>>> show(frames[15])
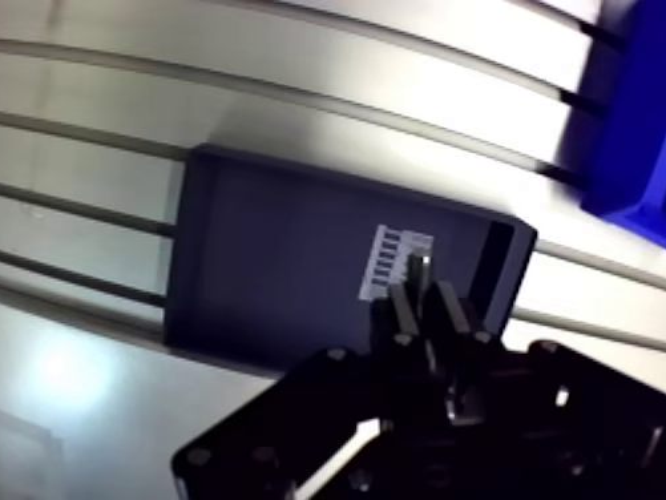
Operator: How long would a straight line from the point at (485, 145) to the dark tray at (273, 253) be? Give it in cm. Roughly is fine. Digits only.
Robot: 15
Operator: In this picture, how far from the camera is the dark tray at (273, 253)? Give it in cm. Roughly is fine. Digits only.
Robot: 31
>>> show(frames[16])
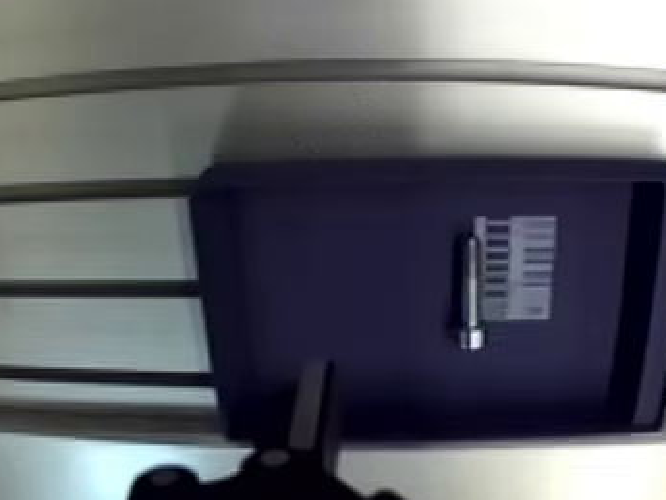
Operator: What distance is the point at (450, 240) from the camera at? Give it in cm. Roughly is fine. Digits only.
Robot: 32
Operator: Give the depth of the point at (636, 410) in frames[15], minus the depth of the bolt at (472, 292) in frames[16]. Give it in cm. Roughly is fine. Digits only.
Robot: -22
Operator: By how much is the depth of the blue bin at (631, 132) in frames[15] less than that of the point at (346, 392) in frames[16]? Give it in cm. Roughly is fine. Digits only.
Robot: 9
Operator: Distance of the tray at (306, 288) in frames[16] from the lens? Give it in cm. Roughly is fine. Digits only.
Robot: 33
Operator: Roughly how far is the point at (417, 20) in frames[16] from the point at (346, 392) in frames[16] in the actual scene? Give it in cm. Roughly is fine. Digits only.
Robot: 18
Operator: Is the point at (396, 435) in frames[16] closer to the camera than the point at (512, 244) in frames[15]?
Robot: No.
